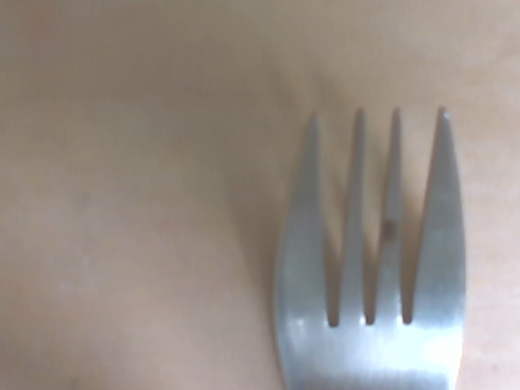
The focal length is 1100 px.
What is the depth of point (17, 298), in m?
0.168
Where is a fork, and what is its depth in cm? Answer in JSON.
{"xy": [370, 378], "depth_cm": 16.3}
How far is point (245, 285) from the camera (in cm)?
16.7
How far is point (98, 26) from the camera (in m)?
0.164
